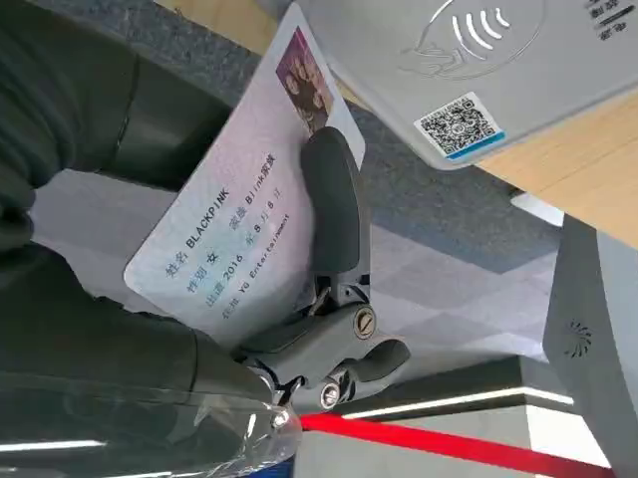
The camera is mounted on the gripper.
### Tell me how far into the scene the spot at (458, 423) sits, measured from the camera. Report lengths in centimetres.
321.8

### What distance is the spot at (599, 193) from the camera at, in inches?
8.3

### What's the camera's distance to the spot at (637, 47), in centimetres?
11.3

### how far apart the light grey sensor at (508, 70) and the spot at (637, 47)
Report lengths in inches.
1.3

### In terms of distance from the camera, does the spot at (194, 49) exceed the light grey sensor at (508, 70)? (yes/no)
yes

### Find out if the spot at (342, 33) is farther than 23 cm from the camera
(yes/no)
no

